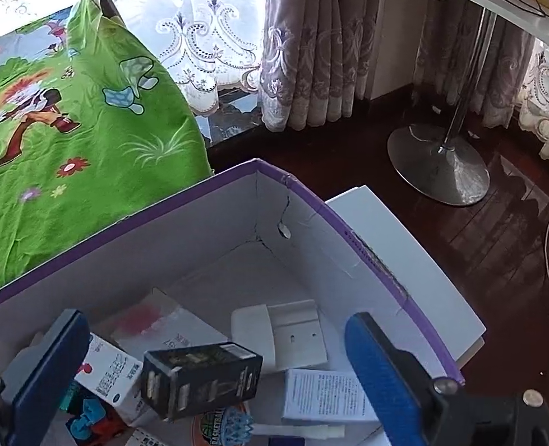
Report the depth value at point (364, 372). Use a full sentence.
The distance from the camera to point (364, 372) is 3.8 inches.
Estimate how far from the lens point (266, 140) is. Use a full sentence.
From the look of it, point (266, 140) is 47.1 inches from the camera.
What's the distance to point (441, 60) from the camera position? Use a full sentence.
The camera sees point (441, 60) at a depth of 49.0 inches.
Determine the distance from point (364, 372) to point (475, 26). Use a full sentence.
distance from point (364, 372) to point (475, 26) is roughly 57.2 inches
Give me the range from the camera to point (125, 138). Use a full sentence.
Seen from the camera, point (125, 138) lies at a depth of 12.1 inches.
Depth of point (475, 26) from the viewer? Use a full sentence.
The z-distance from the camera to point (475, 26) is 40.2 inches.
